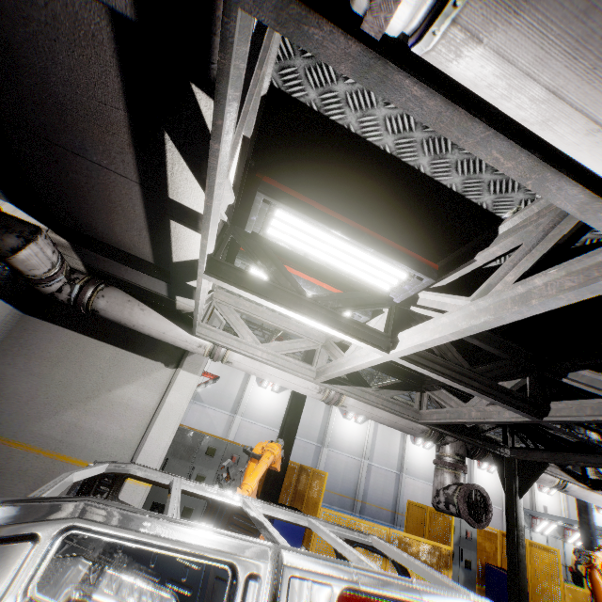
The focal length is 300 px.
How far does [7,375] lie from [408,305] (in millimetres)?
7764

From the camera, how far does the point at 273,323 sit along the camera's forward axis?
481cm

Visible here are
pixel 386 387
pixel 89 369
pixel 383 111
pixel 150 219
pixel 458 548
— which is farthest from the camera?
pixel 458 548

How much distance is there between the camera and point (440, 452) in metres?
5.39

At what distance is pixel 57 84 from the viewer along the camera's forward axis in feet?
6.75

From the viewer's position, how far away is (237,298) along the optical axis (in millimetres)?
4754

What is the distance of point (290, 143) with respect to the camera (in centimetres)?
220

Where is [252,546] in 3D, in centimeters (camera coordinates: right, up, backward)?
(-24, -121, -148)

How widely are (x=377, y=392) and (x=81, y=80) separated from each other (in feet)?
16.7

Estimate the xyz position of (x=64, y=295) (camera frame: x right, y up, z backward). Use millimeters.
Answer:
(-3254, 71, -4141)

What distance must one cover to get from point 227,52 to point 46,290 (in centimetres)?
440

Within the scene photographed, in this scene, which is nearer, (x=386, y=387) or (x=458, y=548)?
(x=386, y=387)

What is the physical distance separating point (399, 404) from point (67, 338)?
7050 mm

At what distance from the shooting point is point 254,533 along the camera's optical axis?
2.72m

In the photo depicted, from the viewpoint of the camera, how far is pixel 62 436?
6.01 m

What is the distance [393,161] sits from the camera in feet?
6.87

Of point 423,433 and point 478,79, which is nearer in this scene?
point 478,79

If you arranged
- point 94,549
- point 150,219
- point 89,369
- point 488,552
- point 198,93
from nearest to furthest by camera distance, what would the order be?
point 198,93 < point 94,549 < point 150,219 < point 89,369 < point 488,552

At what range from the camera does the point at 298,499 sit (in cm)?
857

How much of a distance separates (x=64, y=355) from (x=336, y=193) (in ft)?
23.1

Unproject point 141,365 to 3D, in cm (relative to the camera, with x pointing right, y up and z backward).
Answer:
(-367, -149, -694)

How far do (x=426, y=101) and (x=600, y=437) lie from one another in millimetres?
4693

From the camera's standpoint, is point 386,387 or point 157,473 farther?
point 386,387
